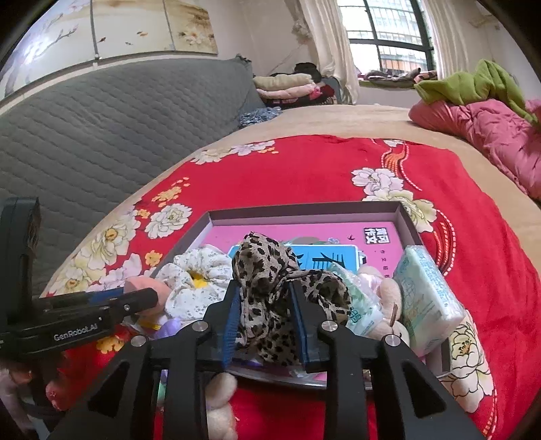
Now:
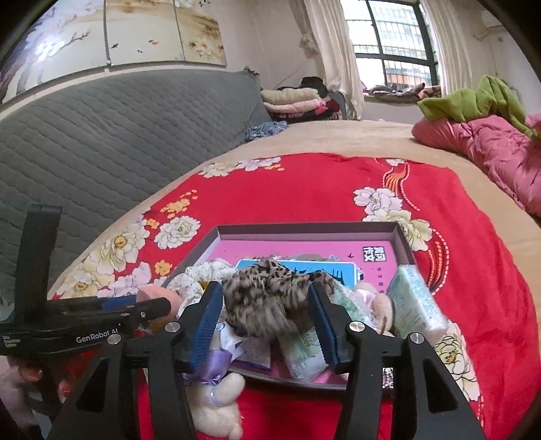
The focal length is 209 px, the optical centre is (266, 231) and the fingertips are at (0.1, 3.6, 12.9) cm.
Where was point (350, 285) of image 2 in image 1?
[353, 270]
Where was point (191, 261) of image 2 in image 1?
[181, 249]
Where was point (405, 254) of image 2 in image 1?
[410, 235]
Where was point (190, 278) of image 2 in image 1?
[178, 267]
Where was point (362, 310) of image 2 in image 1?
[370, 298]
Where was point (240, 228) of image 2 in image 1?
[232, 213]
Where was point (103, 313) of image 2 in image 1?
[85, 307]
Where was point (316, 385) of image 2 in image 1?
[315, 386]
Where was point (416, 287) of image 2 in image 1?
[427, 269]
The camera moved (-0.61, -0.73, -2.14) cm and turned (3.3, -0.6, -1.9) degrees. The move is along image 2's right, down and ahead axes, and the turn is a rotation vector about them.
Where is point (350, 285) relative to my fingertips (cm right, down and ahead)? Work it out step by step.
In image 1: (353, 270)
Lens distortion: small
Corrected for the turn = (353, 270) rotated by (-3.3, 0.6, 1.9) degrees = (355, 286)
Disparity in x = 355 - 350 = 5 px, too small to triangulate
Depth by eye ≈ 22.8 cm
Right of the camera ≈ 9.9 cm
Down from the camera ≈ 6.4 cm
From the fingertips = (right, down, depth) - fingertips = (9.9, 6.4, 22.8) - (0.1, 3.6, 12.9) = (9.8, 2.8, 9.9) cm
Between the fingers? no
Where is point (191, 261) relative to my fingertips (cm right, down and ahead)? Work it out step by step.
In image 1: (181, 249)
Lens distortion: small
Corrected for the turn = (181, 249) rotated by (-3.3, 0.6, 1.9) degrees = (182, 258)
Disparity in x = 182 - 191 = -9 px, too small to triangulate
Depth by eye ≈ 30.4 cm
Right of the camera ≈ -11.6 cm
Down from the camera ≈ 4.5 cm
From the fingertips = (right, down, depth) - fingertips = (-11.6, 4.5, 30.4) - (0.1, 3.6, 12.9) = (-11.7, 0.9, 17.5) cm
Between the fingers? no
